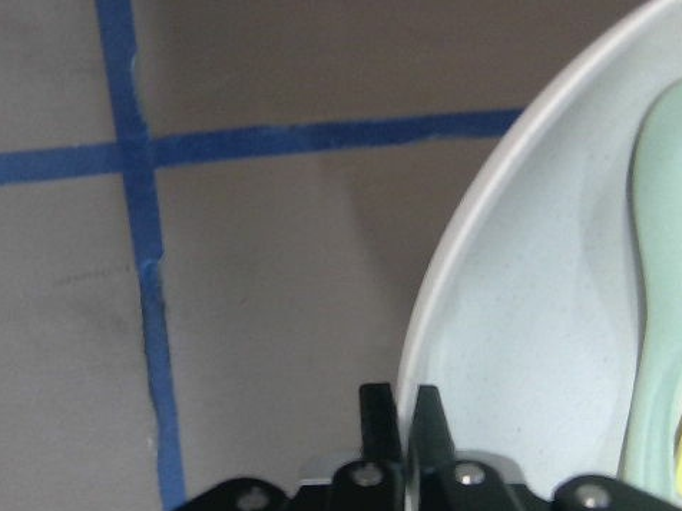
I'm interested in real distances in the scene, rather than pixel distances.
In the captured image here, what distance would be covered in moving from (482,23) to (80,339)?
178mm

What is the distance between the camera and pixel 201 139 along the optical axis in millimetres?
220

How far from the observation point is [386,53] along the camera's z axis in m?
0.225

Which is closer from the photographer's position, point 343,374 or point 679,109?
point 679,109

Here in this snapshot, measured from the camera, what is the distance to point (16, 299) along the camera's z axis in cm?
22.4

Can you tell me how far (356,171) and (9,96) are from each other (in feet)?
0.367

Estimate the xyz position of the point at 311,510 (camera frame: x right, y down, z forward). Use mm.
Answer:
(-5, 40, 104)

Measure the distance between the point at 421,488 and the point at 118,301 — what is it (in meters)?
0.147

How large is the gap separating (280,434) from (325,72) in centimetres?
14.7

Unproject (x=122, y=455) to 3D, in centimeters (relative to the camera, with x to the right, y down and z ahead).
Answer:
(-8.5, 7.8, 26.1)

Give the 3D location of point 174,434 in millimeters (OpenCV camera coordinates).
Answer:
(-65, 70, 263)

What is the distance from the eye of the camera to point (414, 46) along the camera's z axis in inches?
8.94

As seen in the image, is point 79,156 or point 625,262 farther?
point 79,156

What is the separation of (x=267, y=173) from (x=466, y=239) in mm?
118

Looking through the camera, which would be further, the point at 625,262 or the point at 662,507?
the point at 625,262

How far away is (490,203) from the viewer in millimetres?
127

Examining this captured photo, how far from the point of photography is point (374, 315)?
267 mm

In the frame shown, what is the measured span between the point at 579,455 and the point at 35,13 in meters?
0.199

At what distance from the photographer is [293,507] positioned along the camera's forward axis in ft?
0.355

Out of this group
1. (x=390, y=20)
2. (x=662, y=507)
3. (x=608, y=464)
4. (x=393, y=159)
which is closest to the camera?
(x=662, y=507)

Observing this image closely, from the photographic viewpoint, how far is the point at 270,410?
0.271 metres

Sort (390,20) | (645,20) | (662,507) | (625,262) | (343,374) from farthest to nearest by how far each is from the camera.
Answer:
(343,374) → (390,20) → (625,262) → (645,20) → (662,507)

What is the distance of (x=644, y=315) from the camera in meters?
0.175
